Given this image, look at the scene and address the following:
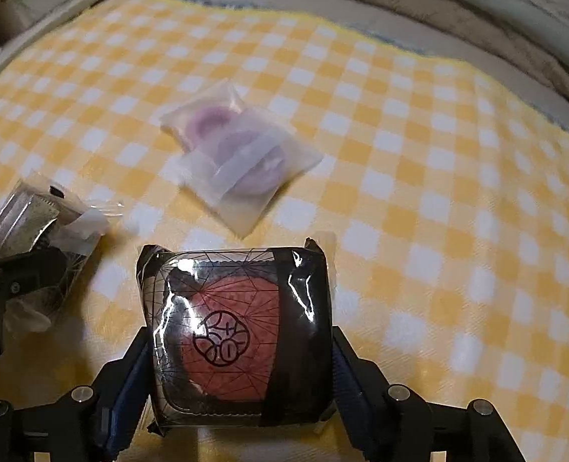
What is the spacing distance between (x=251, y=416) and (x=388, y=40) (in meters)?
0.332

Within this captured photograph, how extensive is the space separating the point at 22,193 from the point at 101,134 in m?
0.075

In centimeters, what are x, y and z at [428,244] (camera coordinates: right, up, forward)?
(7.8, -0.6, 15.3)

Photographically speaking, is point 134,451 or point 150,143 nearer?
point 134,451

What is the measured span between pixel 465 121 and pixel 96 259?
0.858 ft

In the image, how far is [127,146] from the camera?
0.173 metres

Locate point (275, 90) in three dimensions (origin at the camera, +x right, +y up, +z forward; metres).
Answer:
(-0.003, 0.100, 0.203)

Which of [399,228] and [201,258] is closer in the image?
[201,258]

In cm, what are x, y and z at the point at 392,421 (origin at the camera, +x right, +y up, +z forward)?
(3.0, -4.8, 6.5)

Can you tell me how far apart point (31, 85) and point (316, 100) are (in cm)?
26.3

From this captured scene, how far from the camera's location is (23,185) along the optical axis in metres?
0.124

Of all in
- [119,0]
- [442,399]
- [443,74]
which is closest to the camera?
[442,399]

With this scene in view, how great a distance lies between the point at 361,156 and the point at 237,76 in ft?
0.360

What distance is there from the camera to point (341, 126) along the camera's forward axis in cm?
19.0

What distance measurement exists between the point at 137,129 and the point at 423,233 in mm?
186

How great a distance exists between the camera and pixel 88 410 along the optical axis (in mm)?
56

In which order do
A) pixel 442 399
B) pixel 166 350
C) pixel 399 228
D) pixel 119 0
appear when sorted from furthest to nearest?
1. pixel 119 0
2. pixel 399 228
3. pixel 442 399
4. pixel 166 350

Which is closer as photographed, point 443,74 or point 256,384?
point 256,384

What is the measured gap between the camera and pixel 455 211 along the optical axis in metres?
0.161

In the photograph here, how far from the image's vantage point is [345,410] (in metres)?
0.081

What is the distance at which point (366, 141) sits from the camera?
18.5 cm

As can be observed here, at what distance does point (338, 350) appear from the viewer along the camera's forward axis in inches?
3.77

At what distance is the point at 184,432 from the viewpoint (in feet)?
0.357
